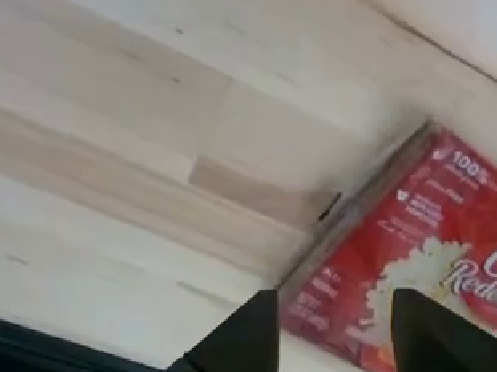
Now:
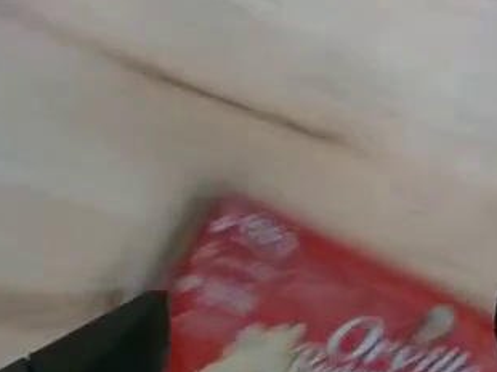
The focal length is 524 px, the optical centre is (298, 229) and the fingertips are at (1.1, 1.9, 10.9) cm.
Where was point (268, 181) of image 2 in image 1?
[469, 124]
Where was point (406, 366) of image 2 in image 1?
out of view
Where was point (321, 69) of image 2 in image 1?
out of view
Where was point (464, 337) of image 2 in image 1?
out of view
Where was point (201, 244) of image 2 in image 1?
[420, 166]
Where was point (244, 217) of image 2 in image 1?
[454, 151]
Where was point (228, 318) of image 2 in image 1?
[421, 228]
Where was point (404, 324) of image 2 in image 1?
out of view
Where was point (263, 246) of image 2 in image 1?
[464, 177]
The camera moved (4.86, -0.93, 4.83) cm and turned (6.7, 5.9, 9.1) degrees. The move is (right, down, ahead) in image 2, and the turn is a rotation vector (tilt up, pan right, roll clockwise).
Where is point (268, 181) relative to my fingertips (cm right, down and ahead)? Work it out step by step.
Match in image 1: (469, 124)
Lens distortion: small
With the camera's turn undone = (469, 124) rotated by (-6.7, -5.9, -9.1) degrees = (396, 168)
Shift in x = 396 − 268 = 128 px
Pixels from centre = 396 − 298 = 98 px
Depth = (focal length × move right − pixels from centre × move ahead) / shift = (524 × 4.86 − 98 × 4.83) / 128 = (2546.64 − 473.34) / 128 = 2073.3 / 128 = 16.2 cm
Right of the camera = (x − centre x) × depth / focal length = (268 − 298) × 16.2 / 524 = -0.9 cm
Down from the camera = (y − centre y) × depth / focal length = (181 − 229) × 16.2 / 524 = -1.5 cm
From the fingertips = (right, down, depth) − fingertips = (-0.9, -1.5, 16.2) − (1.1, 1.9, 10.9) = (-2.0, -3.4, 5.3) cm
Between the fingers? no
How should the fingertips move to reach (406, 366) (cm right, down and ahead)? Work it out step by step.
Match in image 1: out of view, so can't triangulate
Depth by eye ≈ 18.7 cm
Right of the camera = (x − centre x) × depth / focal length = (406 − 298) × 18.7 / 524 = 3.9 cm
Down from the camera = (y − centre y) × depth / focal length = (366 − 229) × 18.7 / 524 = 4.9 cm
From the fingertips = (right, down, depth) − fingertips = (3.9, 4.9, 18.7) − (1.1, 1.9, 10.9) = (2.8, 3.0, 7.8) cm
Between the fingers? no
